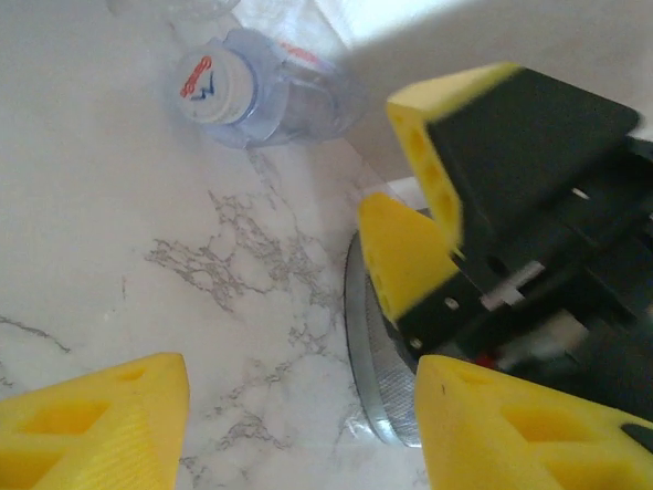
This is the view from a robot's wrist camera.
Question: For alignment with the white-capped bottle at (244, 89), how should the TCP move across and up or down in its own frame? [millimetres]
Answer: It's 25 mm to the left and 39 mm up in the gripper's frame.

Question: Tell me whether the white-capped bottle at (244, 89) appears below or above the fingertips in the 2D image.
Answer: The white-capped bottle at (244, 89) appears above the fingertips in the 2D image.

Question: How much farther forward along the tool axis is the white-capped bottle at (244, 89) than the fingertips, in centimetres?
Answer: Estimated 12 cm.

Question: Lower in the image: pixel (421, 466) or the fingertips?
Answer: Pixel (421, 466) is lower in the image.

